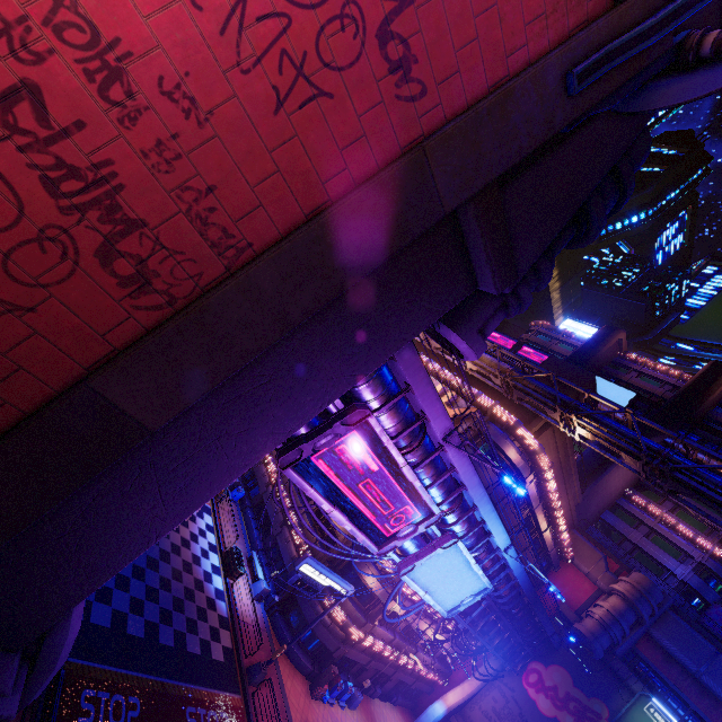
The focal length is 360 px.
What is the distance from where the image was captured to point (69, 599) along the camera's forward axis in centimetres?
761

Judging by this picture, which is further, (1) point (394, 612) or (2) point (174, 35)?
(1) point (394, 612)

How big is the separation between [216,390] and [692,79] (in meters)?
11.8

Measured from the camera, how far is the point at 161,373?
215 inches

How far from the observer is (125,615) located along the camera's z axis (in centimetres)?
1622

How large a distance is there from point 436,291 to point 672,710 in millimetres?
44656

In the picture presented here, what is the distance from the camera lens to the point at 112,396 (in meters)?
5.29

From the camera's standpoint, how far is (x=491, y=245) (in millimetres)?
8555

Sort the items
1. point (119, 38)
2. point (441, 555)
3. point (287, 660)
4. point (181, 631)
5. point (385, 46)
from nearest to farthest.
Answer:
point (119, 38), point (385, 46), point (441, 555), point (181, 631), point (287, 660)

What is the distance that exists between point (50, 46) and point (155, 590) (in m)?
22.4

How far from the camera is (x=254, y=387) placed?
298 inches

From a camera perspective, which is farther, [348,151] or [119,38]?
[348,151]

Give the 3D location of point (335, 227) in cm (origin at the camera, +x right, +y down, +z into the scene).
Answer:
(-41, -214, 577)

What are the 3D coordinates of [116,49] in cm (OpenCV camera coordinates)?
(-279, -356, 412)

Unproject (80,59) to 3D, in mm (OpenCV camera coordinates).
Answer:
(-3127, -3367, 4027)

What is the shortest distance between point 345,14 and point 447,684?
50358mm

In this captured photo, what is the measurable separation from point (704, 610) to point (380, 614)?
3959 centimetres

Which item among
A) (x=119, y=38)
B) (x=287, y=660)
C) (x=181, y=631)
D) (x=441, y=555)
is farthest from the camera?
(x=287, y=660)

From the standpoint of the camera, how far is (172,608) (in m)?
18.8

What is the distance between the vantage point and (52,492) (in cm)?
545

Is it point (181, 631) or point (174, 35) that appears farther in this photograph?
point (181, 631)

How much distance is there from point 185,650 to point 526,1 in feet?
85.3

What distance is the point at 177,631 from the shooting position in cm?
1812
